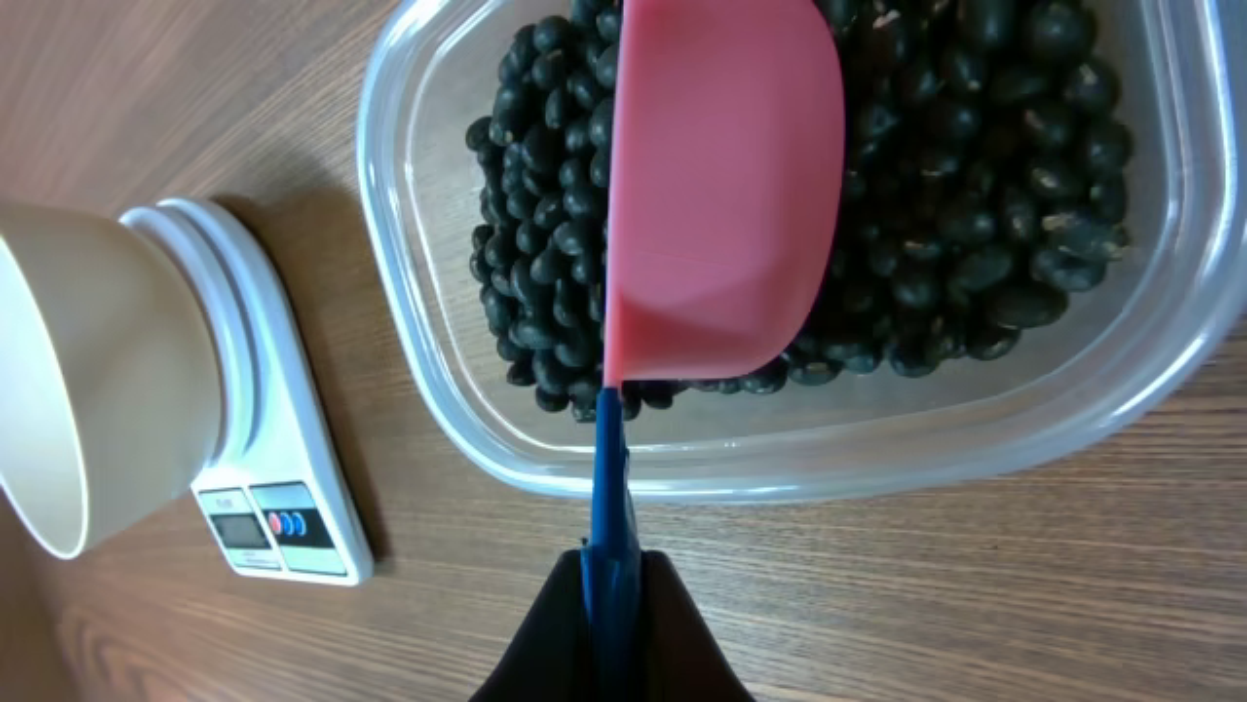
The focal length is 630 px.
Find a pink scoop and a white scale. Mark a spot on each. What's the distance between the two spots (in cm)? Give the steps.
Pink scoop: at (729, 90), depth ≈ 10.1 cm
White scale: at (269, 486), depth ≈ 33.5 cm
Offset in the image plane ≈ 23.3 cm
Depth offset = 33.5 − 10.1 = 23.4 cm
Straight-line distance = √(offset in the image plane² + depth offset²) = √(23.3² + 23.4²) = 33.0 cm
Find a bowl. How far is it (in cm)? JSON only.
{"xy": [871, 435], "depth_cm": 10.5}
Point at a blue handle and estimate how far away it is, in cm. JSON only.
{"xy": [612, 552], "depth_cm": 7.7}
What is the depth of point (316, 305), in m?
0.312
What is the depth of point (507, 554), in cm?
27.3
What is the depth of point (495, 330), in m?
0.162
